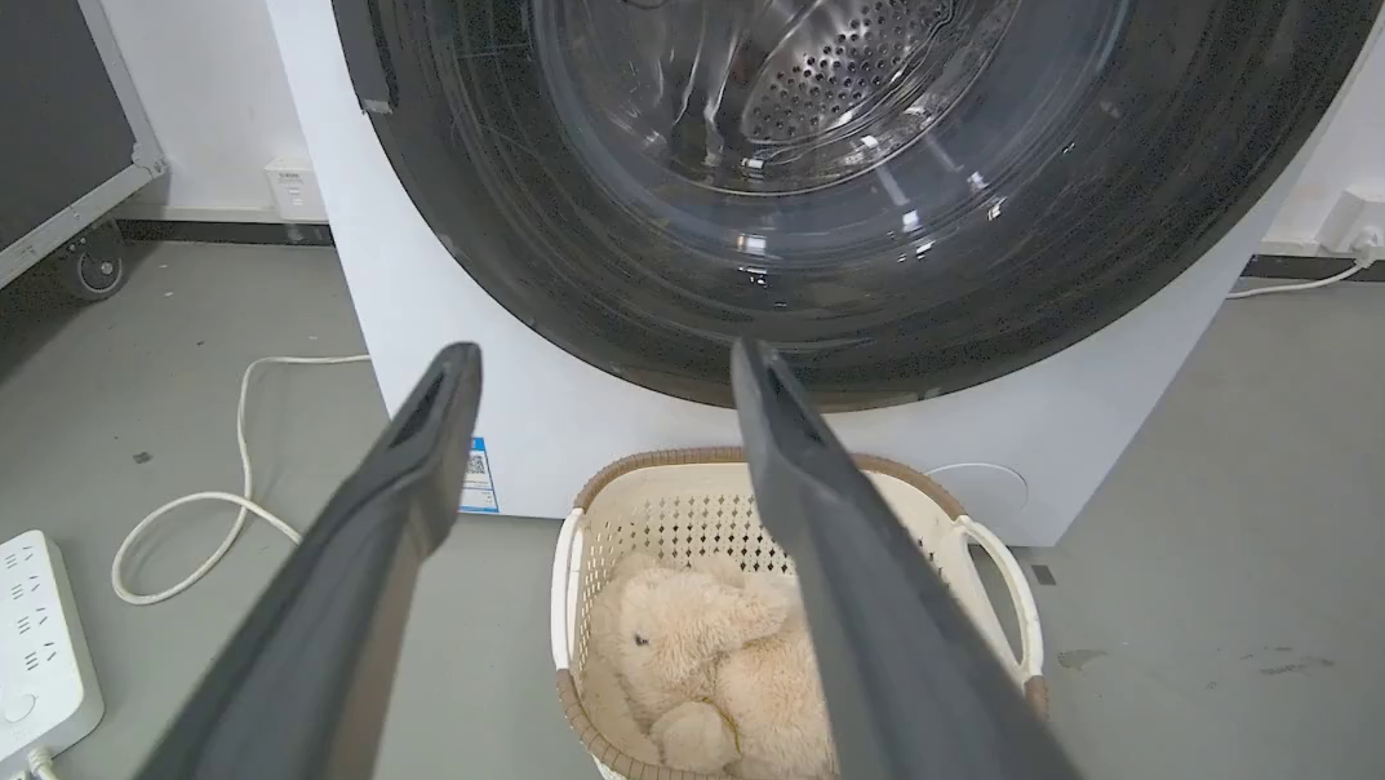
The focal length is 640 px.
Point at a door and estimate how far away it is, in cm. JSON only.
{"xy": [525, 264], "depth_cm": 38.8}
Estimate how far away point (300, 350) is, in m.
0.865
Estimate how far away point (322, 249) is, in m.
1.076
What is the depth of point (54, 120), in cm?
82.4
